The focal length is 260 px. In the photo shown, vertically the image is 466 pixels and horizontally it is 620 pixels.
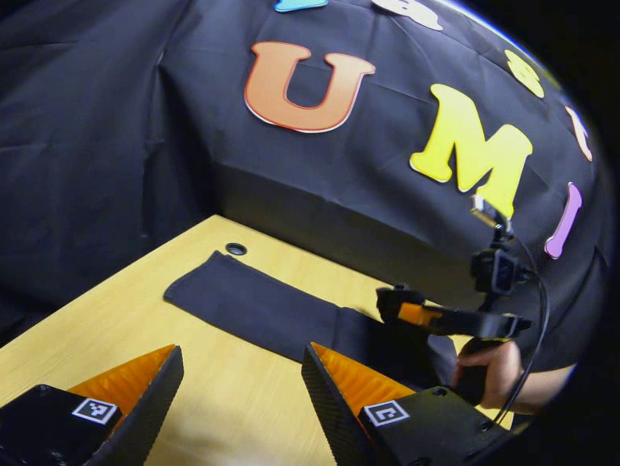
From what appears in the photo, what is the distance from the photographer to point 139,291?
0.335 m

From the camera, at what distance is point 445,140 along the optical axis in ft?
1.641

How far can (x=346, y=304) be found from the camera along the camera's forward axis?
531 mm

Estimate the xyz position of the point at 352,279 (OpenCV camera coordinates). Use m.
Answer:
(0.115, 0.137, 0.648)

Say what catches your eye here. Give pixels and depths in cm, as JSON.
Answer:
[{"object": "jeans", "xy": [260, 309], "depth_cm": 40.9}, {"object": "table", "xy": [88, 341], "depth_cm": 20.5}]

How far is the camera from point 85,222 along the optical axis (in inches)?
19.60

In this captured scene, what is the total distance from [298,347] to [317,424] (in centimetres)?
14.9

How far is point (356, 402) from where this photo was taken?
8.2cm

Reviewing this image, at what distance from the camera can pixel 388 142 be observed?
534 mm

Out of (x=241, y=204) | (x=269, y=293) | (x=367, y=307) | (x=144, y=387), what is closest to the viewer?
(x=144, y=387)

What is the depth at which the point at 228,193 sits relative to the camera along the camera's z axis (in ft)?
2.172

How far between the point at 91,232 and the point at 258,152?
55.3cm

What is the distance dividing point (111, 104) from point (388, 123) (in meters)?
0.683

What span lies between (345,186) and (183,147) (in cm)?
45.4

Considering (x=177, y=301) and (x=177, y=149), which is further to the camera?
(x=177, y=149)

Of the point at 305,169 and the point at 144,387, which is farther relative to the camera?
the point at 305,169

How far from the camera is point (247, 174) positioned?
0.618 metres

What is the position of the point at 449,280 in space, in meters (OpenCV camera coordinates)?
(0.413, 0.141, 0.636)
